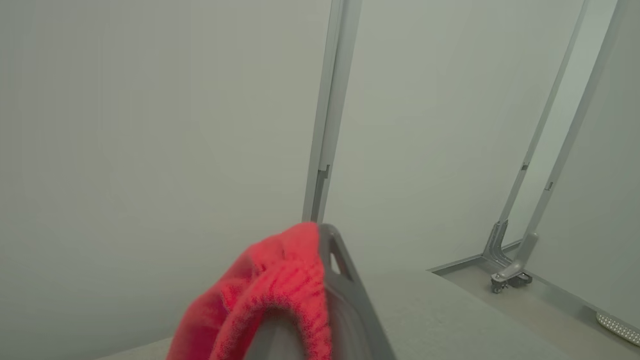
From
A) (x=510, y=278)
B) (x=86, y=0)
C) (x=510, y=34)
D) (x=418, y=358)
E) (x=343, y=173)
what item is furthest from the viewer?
(x=510, y=278)

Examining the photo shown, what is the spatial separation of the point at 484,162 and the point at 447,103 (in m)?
0.345

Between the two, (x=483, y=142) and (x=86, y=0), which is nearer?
(x=86, y=0)

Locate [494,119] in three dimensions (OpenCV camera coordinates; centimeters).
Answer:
(57.4, -19.9, 104.7)

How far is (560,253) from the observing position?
111.7 centimetres

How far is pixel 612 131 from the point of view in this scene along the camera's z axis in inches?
40.24

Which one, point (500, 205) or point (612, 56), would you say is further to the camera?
point (500, 205)

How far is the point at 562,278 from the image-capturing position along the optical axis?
3.631ft

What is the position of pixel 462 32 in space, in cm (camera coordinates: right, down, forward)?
(36.4, -37.6, 82.7)

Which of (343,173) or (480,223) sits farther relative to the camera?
(480,223)

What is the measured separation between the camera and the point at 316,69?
643mm

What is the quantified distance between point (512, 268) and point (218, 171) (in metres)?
1.197

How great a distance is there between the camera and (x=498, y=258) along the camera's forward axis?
4.445 ft

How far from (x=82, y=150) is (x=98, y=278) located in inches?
8.92

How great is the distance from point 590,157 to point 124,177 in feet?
4.503

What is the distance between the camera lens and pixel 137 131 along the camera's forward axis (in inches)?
19.56

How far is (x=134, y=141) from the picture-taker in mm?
498

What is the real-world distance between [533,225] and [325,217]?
917 millimetres

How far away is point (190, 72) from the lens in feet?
1.693

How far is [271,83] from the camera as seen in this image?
0.599 m

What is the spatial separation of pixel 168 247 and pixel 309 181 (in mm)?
323

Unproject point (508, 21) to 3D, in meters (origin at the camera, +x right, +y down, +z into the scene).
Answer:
(0.537, -0.451, 0.917)

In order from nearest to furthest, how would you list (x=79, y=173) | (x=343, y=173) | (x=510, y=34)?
(x=79, y=173)
(x=343, y=173)
(x=510, y=34)
